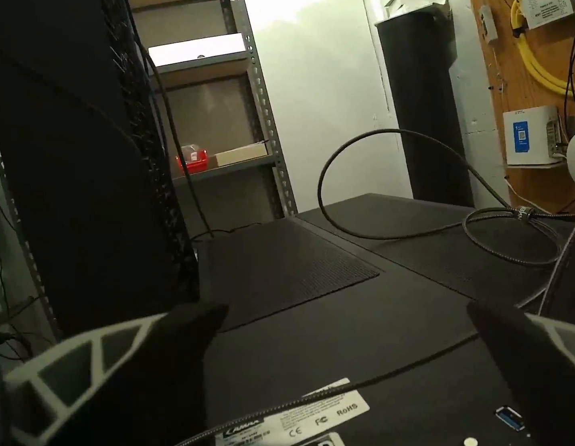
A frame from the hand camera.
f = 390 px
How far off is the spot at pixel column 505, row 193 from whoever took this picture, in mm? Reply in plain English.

Seen from the camera, the spot at pixel column 505, row 193 lies at a depth of 1517 millimeters.

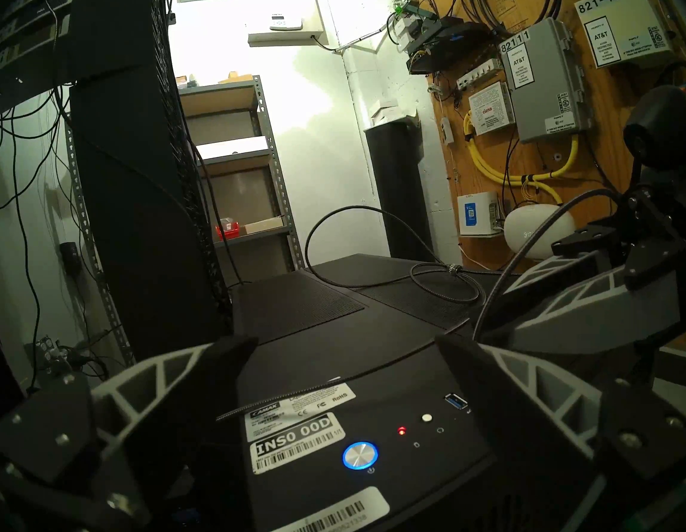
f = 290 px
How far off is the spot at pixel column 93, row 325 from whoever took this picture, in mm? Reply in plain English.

Seen from the camera, the spot at pixel column 93, row 325 lies at a depth of 1376 millimeters.

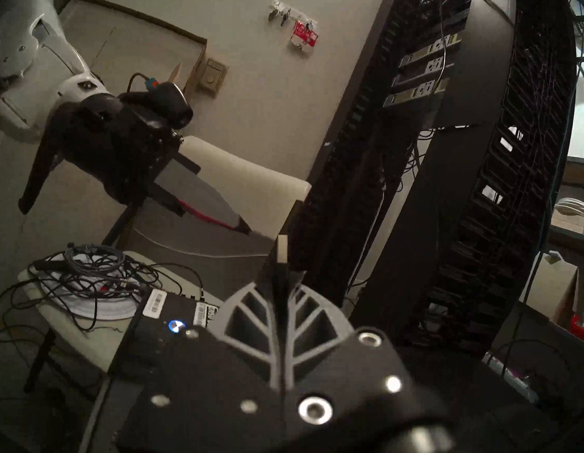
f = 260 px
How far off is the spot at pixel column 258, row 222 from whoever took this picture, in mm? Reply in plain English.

Seen from the camera, the spot at pixel column 258, row 222 lies at a depth of 753 millimeters.

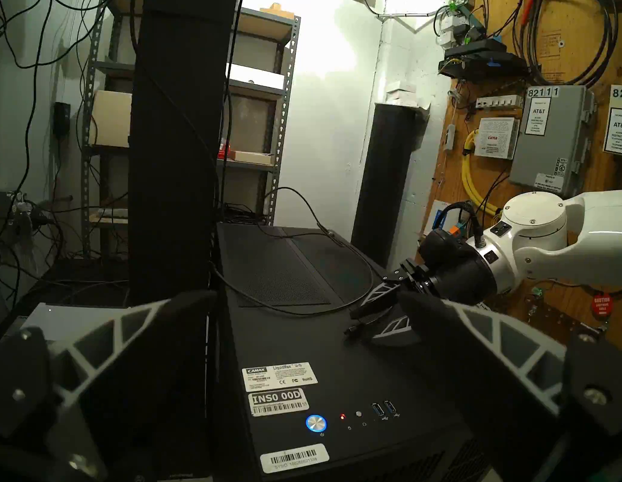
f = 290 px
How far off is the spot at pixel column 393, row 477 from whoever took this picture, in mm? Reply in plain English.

Seen from the camera, the spot at pixel column 393, row 477 lies at a depth of 243 millimeters.

